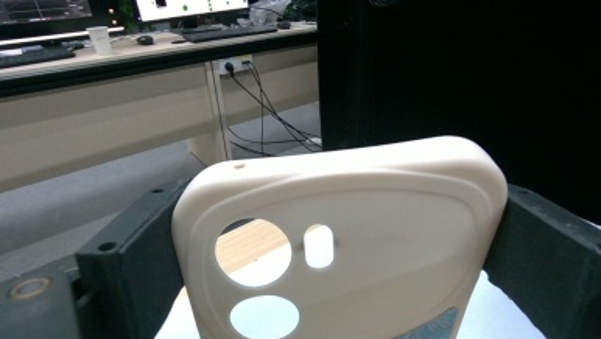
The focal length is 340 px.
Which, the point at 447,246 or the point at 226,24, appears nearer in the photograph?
the point at 447,246

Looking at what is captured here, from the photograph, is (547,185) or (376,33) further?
(376,33)

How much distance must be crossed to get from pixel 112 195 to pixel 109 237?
6.675 ft

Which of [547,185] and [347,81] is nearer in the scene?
[547,185]

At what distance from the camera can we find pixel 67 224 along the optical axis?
1.65m

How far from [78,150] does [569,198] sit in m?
1.73

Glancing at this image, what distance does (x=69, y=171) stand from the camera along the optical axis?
1.38 metres

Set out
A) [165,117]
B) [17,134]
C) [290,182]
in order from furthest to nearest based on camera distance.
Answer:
1. [165,117]
2. [17,134]
3. [290,182]

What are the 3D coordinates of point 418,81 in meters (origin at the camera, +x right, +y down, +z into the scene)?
(0.439, -0.328, 1.252)

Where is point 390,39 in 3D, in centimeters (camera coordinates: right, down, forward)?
(34.2, -49.6, 128.4)

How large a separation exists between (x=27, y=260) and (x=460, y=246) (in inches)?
73.08

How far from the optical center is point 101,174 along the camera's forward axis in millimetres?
2036

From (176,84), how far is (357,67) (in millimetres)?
793

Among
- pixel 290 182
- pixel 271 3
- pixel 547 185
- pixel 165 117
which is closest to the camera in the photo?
pixel 290 182

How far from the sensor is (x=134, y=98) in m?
1.43

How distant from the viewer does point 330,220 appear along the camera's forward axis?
8.0cm

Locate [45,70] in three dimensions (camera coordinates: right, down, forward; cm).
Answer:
(-64.2, -25.0, 85.9)

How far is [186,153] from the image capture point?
2233 mm

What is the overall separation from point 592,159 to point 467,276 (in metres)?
1.08

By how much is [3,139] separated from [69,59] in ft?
1.20

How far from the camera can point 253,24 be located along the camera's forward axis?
183.7cm

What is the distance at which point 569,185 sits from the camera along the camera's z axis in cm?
94.5

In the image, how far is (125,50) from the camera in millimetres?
1364
